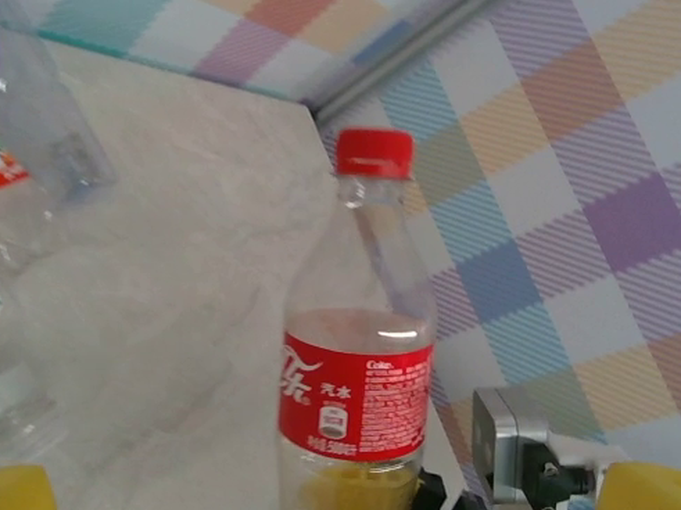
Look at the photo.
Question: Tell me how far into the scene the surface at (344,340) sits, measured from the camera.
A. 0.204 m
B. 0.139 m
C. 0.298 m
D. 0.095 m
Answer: A. 0.204 m

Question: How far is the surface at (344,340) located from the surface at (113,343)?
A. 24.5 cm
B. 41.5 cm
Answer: A. 24.5 cm

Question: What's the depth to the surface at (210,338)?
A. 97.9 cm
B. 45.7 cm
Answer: B. 45.7 cm

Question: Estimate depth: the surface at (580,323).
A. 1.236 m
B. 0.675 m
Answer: B. 0.675 m

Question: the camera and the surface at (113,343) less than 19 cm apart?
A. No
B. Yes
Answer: A. No

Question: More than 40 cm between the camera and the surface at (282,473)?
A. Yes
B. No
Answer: B. No

